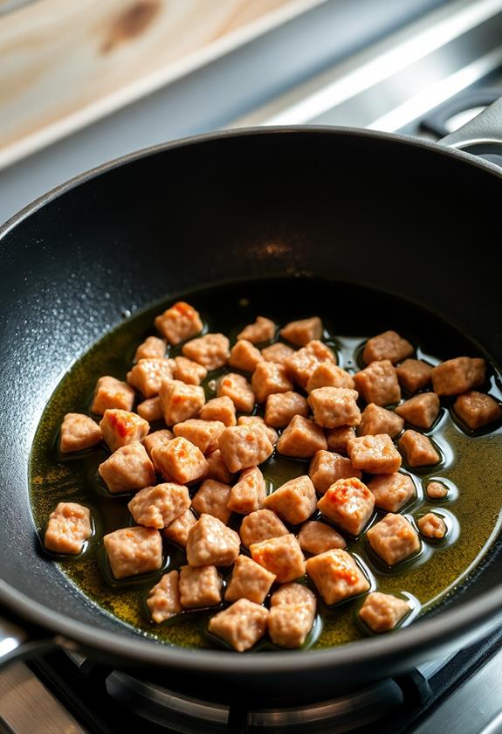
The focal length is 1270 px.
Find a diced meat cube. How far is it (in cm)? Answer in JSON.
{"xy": [336, 576], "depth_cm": 52.0}
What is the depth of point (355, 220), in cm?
66.9
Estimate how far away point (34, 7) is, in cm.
65.8
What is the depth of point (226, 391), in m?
0.608
